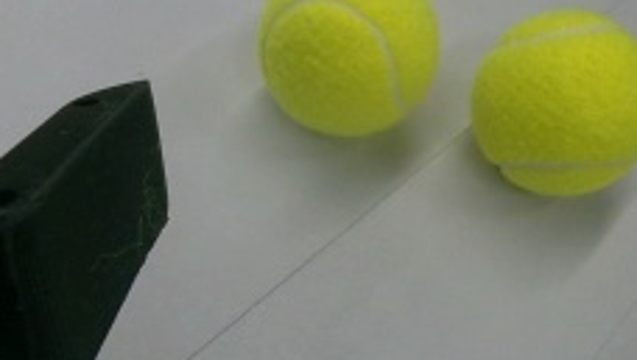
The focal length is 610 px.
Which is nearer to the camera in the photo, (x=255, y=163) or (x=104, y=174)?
(x=104, y=174)

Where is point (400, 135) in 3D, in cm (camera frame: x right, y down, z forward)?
(3.4, -1.8, 24.5)

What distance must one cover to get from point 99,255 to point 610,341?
0.18 meters

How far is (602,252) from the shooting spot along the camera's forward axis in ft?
0.73

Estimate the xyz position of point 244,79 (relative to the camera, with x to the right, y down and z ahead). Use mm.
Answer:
(-30, -42, 253)

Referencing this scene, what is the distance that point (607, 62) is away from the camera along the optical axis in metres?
0.19

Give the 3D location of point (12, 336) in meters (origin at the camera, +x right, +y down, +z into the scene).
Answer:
(-0.035, 0.018, 0.073)

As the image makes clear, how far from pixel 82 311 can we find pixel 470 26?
0.24 metres

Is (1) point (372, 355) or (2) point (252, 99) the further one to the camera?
(2) point (252, 99)

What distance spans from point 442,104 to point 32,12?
0.18m

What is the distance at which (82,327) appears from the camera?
0.262 ft

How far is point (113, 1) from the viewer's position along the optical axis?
271 mm

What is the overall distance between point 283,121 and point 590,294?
0.13 meters

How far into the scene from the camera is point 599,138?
0.616 ft

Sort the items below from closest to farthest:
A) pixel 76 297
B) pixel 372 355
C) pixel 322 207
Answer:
pixel 76 297
pixel 372 355
pixel 322 207

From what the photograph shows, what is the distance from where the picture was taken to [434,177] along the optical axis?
235 mm

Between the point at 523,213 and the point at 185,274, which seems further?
the point at 523,213

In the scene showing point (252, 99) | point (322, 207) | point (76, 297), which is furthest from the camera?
point (252, 99)

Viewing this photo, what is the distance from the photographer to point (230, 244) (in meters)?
0.21

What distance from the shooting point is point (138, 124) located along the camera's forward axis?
9.4 centimetres

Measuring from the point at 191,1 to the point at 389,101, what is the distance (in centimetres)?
11.9

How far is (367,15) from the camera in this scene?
19.4 centimetres
